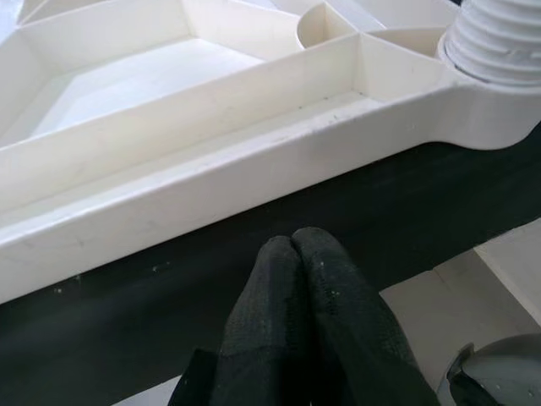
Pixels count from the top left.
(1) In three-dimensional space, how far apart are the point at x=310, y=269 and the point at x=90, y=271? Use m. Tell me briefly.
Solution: Around 0.114 meters.
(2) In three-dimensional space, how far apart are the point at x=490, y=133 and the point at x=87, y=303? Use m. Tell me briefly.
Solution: Around 0.193 meters.
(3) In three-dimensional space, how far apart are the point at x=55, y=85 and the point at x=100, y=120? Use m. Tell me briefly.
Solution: Around 0.124 meters.
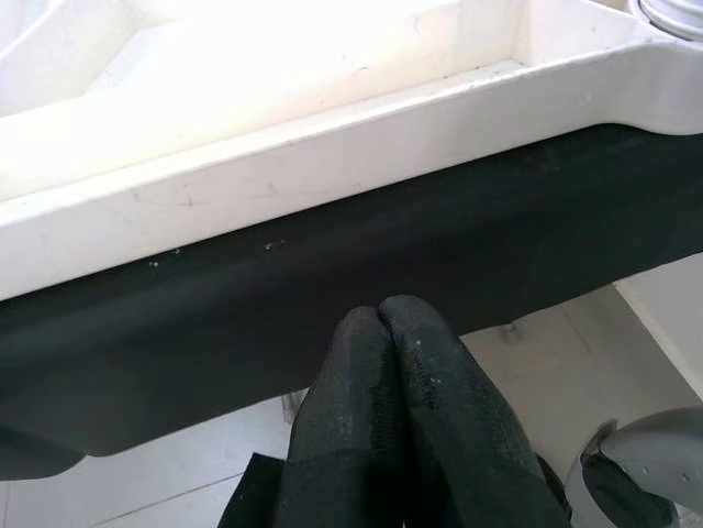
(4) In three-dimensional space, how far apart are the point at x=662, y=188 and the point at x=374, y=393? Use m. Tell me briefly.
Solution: Around 0.182 meters.
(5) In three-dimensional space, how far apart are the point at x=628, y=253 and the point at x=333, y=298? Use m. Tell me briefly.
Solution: Around 0.151 meters.
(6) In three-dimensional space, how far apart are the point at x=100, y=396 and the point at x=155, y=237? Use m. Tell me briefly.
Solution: Around 0.078 meters.
